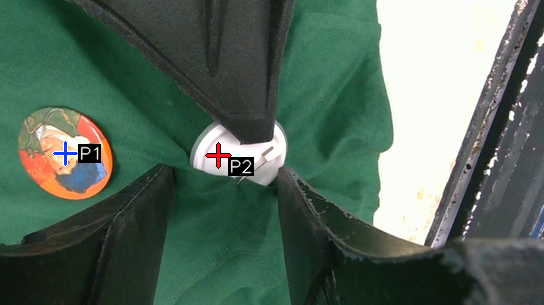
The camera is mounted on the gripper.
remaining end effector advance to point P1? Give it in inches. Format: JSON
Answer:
{"value_in": 0.3}
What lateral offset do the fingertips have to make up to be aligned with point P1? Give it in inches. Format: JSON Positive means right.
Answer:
{"right_in": -2.8}
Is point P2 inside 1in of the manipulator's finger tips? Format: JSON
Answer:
{"value": true}
